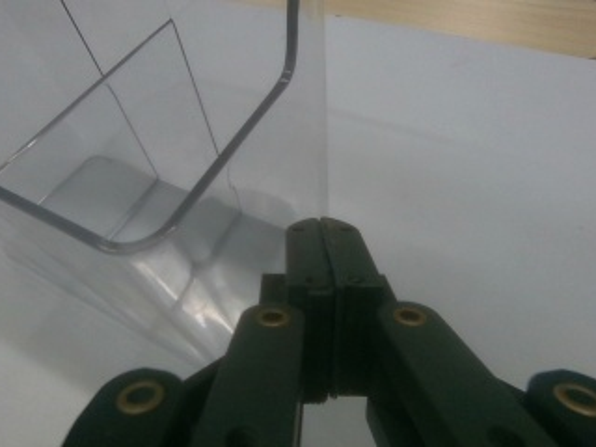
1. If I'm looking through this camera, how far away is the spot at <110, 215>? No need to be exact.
172 millimetres
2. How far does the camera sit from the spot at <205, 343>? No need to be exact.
123 millimetres
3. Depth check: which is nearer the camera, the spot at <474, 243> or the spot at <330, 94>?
The spot at <474, 243>
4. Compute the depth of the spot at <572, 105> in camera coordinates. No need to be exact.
188 millimetres
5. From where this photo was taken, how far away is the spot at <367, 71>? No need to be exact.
214 millimetres
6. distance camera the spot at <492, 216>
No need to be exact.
157 millimetres
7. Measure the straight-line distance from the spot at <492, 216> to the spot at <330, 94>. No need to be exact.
99 millimetres
